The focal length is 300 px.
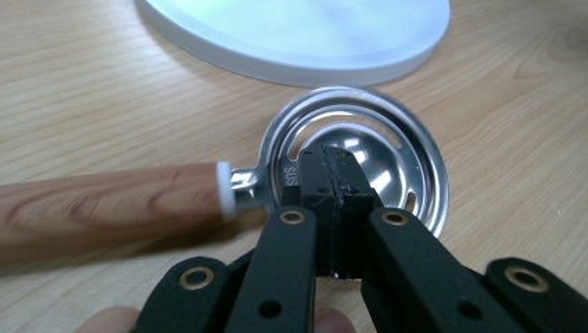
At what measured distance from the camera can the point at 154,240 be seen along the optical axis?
100 mm

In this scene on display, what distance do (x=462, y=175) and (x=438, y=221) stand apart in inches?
1.75

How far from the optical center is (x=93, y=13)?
0.510 ft

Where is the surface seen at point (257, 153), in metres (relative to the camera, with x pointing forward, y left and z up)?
(0.125, 0.015, 0.006)

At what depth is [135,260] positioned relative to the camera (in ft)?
0.314

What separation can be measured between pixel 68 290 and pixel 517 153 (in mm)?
195

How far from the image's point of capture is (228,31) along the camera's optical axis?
0.488 ft

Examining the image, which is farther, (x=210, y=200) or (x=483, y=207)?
(x=483, y=207)

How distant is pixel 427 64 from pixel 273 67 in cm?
9.8

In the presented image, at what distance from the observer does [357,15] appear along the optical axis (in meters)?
0.178

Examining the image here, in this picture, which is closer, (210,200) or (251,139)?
(210,200)

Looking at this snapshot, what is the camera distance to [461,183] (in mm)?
134

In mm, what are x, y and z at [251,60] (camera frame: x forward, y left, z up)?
(141, 20, 50)

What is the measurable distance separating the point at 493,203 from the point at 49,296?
166mm

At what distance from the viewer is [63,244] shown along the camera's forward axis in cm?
9.5

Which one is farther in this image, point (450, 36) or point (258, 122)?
point (450, 36)

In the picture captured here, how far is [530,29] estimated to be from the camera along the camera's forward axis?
224mm

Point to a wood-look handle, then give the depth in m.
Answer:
(104, 208), 0.088 m
